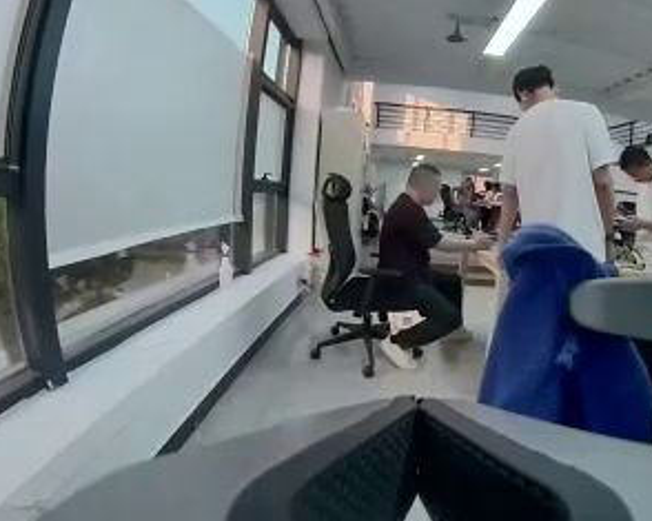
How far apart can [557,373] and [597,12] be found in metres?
3.516

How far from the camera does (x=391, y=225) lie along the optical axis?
191.8cm

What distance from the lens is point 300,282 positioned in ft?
10.188

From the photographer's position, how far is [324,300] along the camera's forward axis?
2.079 m

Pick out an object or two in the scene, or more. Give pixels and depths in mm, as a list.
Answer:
- blue cloth (557,340): 131 mm

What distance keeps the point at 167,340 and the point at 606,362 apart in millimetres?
1587

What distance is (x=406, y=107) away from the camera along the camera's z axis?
173.41 inches

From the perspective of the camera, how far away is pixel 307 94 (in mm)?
3227

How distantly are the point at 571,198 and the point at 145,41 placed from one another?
6.238 feet

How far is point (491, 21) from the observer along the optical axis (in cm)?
252.9

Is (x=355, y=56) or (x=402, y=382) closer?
(x=402, y=382)

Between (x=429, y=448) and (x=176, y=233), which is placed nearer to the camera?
(x=429, y=448)

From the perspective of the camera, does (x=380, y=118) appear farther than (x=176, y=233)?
Yes

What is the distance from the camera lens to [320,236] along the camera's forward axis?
342.4cm

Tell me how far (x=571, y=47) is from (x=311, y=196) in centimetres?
326.0

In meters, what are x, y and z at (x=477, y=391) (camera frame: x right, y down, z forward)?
(0.807, 0.745, 1.662)

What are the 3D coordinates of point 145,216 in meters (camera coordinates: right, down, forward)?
(-0.863, -0.198, 1.564)

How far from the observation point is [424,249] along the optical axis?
1910 mm
